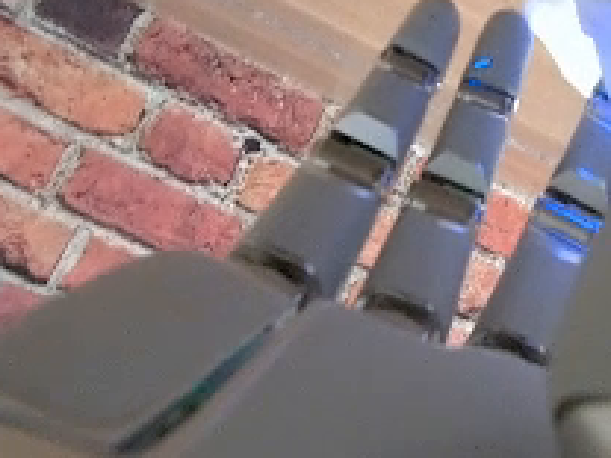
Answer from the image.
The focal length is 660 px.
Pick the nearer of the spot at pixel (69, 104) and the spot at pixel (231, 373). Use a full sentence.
Measured from the camera, the closer of the spot at pixel (69, 104) and the spot at pixel (231, 373) is the spot at pixel (231, 373).
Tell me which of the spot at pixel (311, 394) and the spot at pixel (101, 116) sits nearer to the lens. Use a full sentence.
Comparing how far the spot at pixel (311, 394) and the spot at pixel (101, 116) are from the camera, the nearer is the spot at pixel (311, 394).
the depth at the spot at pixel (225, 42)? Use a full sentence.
In this image, the depth of the spot at pixel (225, 42) is roughly 0.68 m.
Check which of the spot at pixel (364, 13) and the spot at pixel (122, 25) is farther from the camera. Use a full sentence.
Of the pair the spot at pixel (364, 13) and the spot at pixel (122, 25), the one farther out is the spot at pixel (122, 25).
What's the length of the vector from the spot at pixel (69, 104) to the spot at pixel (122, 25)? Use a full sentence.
The Euclidean distance from the spot at pixel (69, 104) to the spot at pixel (122, 25) measures 0.09 m.
